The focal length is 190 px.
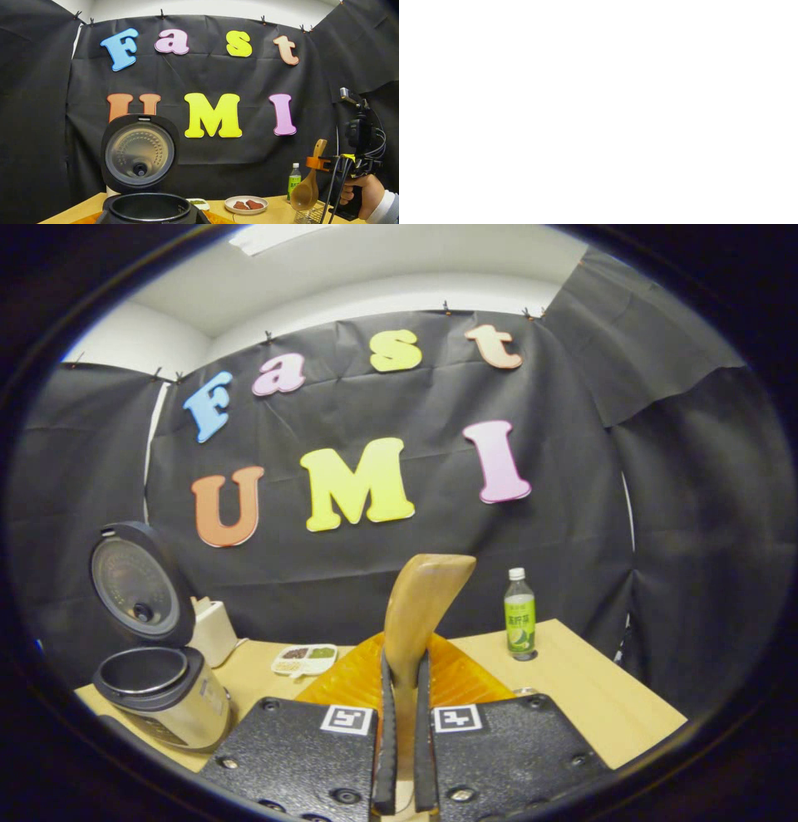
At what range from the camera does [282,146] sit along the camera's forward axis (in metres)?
0.999

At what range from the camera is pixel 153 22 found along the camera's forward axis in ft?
3.777

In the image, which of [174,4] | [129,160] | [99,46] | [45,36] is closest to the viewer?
[129,160]

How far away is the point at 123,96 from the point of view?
3.194 ft

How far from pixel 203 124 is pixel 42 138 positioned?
0.870 m

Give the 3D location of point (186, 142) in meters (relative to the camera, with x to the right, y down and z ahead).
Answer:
(-0.068, 0.185, 0.960)

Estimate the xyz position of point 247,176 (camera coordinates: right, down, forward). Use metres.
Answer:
(0.275, 0.384, 0.938)

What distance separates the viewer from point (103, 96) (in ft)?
3.134

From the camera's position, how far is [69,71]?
0.908 meters

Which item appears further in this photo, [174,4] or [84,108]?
[174,4]

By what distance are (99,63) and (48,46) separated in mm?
367

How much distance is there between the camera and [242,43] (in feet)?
3.729

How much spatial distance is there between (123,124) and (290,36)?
138.6 cm

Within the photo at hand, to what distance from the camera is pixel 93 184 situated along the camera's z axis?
0.799 metres

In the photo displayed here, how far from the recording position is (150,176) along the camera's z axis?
18.56 inches

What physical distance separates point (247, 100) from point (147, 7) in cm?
135.7

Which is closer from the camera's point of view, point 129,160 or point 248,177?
point 129,160

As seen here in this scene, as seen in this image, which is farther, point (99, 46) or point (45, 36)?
point (99, 46)

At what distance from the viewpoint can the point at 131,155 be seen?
18.30 inches

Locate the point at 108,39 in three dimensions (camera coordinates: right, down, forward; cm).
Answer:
(-57.8, -58.1, 106.0)

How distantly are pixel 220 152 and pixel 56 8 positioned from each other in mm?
1455

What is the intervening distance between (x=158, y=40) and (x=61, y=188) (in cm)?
118.3

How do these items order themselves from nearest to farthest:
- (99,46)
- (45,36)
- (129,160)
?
(129,160), (45,36), (99,46)
